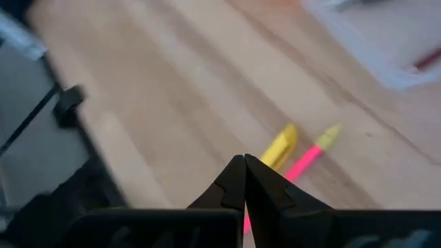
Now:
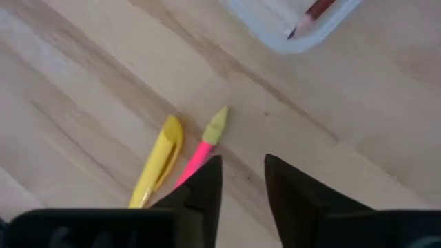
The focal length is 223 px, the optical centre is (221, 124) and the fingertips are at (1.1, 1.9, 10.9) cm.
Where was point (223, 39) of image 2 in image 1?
[341, 78]
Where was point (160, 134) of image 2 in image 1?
[277, 137]
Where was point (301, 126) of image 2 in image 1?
[398, 148]
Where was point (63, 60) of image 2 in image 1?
[210, 76]
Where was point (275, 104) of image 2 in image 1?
[378, 128]
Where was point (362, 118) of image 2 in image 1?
out of view
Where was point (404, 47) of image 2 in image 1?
out of view
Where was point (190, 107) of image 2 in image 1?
[304, 121]
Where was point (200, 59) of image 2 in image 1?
[320, 89]
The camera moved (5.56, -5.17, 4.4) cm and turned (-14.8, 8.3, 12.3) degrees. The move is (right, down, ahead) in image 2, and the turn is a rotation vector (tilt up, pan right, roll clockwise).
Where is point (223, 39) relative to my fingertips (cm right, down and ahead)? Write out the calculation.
In image 1: (341, 78)
Lens distortion: small
Corrected for the turn = (341, 78) rotated by (14.8, -8.3, -12.3) degrees = (293, -5)
Disparity in x = 293 − 223 = 70 px
Pixels from centre = 293 − 221 = 72 px
Depth = (focal length × move right − pixels from centre × move ahead) / disparity = (223 × 5.56 − 72 × 4.4) / 70 = (1239.88 − 316.8) / 70 = 923.08 / 70 = 13.2 cm
Right of the camera = (x − centre x) × depth / focal length = (223 − 221) × 13.2 / 223 = 0.1 cm
Down from the camera = (y − centre y) × depth / focal length = (39 − 124) × 13.2 / 223 = -5.0 cm
Offset = (right, down, depth) − fingertips = (0.1, -5.0, 13.2) − (1.1, 1.9, 10.9) = (-1.0, -6.9, 2.3) cm
Is that point where the fingertips would close? no
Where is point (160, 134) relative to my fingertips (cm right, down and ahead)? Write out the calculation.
In image 1: (277, 137)
Lens distortion: small
Corrected for the turn = (277, 137) rotated by (14.8, -8.3, -12.3) degrees = (240, 71)
Disparity in x = 240 − 160 = 80 px
Pixels from centre = 240 − 221 = 19 px
Depth = (focal length × move right − pixels from centre × move ahead) / disparity = (223 × 5.56 − 19 × 4.4) / 80 = (1239.88 − 83.6) / 80 = 1156.28 / 80 = 14.5 cm
Right of the camera = (x − centre x) × depth / focal length = (160 − 221) × 14.5 / 223 = -4.0 cm
Down from the camera = (y − centre y) × depth / focal length = (134 − 124) × 14.5 / 223 = 0.7 cm
Offset = (right, down, depth) − fingertips = (-4.0, 0.7, 14.5) − (1.1, 1.9, 10.9) = (-5.1, -1.2, 3.6) cm
Is that point where the fingertips would close? no
